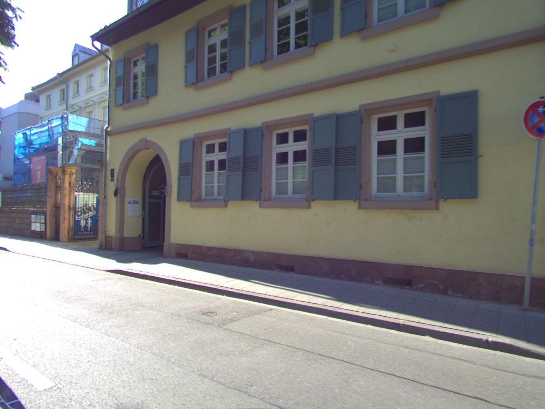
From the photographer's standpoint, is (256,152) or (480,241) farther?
(256,152)

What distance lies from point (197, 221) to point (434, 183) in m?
6.39

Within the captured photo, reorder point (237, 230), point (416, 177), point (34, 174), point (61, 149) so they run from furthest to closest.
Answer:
point (34, 174), point (61, 149), point (237, 230), point (416, 177)

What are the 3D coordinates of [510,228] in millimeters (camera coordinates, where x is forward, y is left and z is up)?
(5801, -3903, -384)

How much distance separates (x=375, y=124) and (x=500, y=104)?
2.16 m

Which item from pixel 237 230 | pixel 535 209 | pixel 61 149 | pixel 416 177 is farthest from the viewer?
pixel 61 149

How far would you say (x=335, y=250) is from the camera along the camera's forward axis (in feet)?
24.6

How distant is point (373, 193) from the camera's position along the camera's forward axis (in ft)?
24.0

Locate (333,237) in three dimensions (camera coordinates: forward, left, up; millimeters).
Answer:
(7545, -1324, -707)

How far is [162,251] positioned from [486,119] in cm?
1126

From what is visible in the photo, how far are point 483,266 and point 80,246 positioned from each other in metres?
14.7

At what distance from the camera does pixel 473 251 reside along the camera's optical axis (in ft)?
19.8

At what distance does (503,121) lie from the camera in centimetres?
587

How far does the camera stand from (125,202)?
12.7m

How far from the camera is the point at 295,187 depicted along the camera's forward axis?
27.9ft

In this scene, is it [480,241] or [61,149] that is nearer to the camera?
[480,241]

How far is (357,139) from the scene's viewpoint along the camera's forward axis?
723 centimetres

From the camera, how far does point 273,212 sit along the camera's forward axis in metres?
8.48

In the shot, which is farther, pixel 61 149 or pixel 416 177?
pixel 61 149

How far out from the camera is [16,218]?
60.6 feet

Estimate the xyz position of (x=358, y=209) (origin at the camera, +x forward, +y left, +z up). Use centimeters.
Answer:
(725, -179, -10)

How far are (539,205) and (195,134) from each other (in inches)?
327

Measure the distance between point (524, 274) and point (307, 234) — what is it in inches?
155
